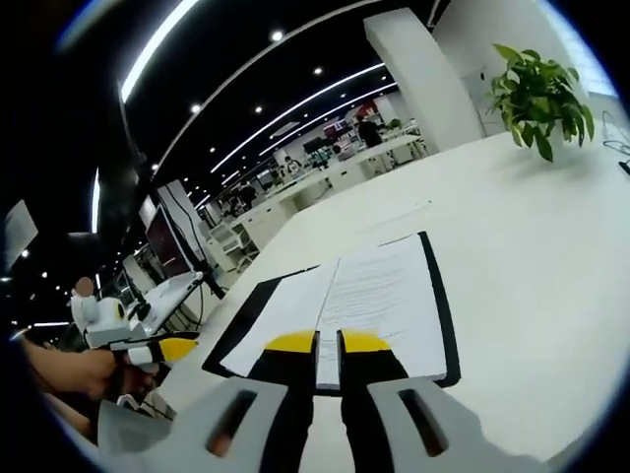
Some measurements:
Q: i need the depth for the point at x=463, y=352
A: 0.16 meters.
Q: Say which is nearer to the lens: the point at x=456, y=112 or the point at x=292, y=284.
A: The point at x=292, y=284.
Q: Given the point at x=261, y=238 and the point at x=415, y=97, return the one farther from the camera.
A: The point at x=261, y=238.
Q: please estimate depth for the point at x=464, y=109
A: 1.83 meters.
